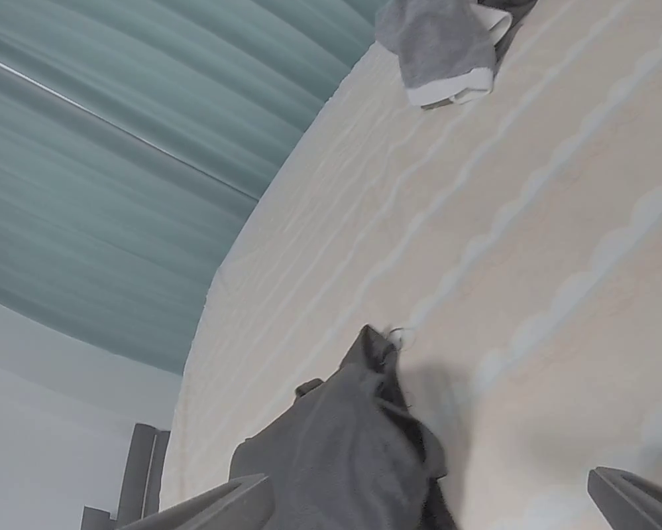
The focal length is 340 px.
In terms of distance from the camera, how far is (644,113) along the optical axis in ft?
0.44

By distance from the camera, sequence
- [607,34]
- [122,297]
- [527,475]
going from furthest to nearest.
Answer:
[122,297] → [607,34] → [527,475]

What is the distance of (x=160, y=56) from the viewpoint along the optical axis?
1406 mm

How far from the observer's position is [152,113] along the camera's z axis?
155.5cm

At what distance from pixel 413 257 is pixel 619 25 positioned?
25.2 centimetres

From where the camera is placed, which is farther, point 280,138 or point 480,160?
point 280,138

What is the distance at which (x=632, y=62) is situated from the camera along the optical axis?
153 mm

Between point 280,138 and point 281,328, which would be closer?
point 281,328

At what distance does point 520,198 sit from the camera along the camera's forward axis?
0.20 meters

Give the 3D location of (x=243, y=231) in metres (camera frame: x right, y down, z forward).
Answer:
(-0.372, -0.142, 1.492)

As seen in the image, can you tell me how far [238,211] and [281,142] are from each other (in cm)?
44.3

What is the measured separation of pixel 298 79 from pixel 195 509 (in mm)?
1699

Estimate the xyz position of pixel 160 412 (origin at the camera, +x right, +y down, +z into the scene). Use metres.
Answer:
(-1.285, 1.007, 2.318)

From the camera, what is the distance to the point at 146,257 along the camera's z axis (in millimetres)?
2016

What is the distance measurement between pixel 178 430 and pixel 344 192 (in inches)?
34.84

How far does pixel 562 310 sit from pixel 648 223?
59mm

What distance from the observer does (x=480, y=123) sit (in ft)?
0.91

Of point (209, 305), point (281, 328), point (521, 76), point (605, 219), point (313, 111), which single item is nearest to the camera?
point (605, 219)

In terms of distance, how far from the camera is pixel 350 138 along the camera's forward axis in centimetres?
62.6

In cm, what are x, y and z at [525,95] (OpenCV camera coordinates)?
(14.9, -14.4, 23.8)

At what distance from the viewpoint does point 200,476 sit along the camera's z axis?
1.912 feet

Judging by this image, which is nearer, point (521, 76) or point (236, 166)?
point (521, 76)

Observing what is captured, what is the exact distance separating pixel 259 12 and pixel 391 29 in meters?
1.29
